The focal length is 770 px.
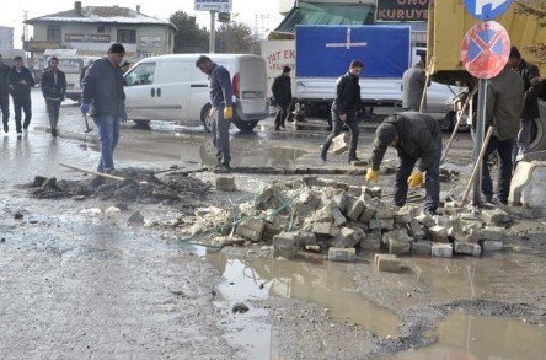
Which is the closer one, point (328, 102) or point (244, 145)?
point (244, 145)

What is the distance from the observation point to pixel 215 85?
1175cm

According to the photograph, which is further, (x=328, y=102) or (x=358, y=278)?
(x=328, y=102)

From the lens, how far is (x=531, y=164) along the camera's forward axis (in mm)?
8888

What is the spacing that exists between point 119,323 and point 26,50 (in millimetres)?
76740

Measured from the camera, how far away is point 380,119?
2335cm

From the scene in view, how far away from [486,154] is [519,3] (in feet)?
7.34

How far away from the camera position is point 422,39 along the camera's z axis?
28.8 m

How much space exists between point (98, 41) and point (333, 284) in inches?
2886

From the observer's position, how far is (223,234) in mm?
7281

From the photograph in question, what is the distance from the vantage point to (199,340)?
14.9 feet

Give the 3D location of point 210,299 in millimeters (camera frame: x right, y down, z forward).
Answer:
(-437, 838, 5398)

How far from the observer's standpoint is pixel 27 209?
334 inches

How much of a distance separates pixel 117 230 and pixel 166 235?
54 centimetres

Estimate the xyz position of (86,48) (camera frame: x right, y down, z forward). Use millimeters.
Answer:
(-17939, -12668, 73852)

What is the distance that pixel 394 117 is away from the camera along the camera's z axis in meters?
7.63

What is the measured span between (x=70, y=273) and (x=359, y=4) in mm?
26266

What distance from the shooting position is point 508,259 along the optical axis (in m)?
6.78

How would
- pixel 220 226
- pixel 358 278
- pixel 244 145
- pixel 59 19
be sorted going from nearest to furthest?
1. pixel 358 278
2. pixel 220 226
3. pixel 244 145
4. pixel 59 19

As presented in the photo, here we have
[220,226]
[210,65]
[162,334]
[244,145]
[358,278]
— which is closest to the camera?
[162,334]

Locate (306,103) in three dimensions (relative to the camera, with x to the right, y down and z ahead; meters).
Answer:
(1.00, -2.25, 22.73)

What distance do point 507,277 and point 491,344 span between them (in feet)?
5.53

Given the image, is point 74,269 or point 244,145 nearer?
point 74,269
